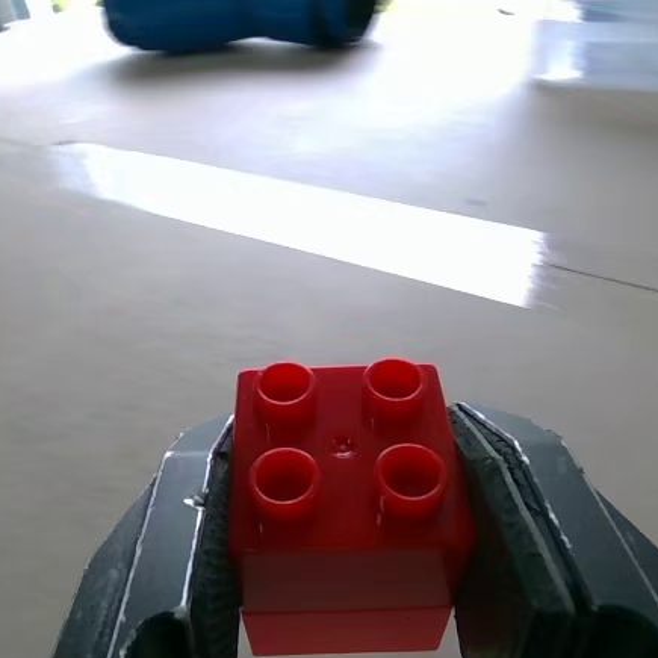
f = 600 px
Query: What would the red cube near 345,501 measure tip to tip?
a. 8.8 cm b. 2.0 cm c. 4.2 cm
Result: c
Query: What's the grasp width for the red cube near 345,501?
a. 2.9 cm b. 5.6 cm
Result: a
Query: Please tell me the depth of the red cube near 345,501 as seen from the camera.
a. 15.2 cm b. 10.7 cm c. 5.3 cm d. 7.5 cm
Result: d
